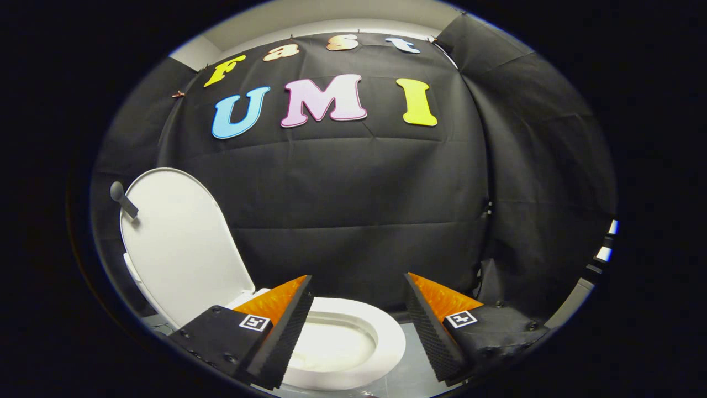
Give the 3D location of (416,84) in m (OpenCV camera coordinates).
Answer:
(0.279, -0.661, 0.639)

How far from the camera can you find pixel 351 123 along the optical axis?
2.140ft

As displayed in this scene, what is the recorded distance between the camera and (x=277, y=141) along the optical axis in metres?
0.641

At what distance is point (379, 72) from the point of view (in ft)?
2.054

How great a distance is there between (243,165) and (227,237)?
37.2 cm

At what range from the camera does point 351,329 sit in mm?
368

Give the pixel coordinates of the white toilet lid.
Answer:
[177, 243]

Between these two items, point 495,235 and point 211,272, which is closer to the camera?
point 211,272

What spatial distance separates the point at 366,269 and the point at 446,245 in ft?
1.208

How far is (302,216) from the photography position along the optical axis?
67.1 centimetres

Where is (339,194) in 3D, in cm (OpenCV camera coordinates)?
(-6.8, -5.2, 67.4)

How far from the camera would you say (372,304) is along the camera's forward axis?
28.46 inches

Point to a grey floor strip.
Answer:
[411, 365]

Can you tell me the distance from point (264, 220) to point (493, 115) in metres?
1.173

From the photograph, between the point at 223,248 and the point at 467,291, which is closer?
the point at 223,248

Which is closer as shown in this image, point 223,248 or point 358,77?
point 223,248

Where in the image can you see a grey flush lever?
[122, 200]

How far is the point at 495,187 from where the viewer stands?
2.143ft

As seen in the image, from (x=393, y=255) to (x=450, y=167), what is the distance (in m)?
0.490

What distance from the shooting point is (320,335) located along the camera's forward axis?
0.355 m
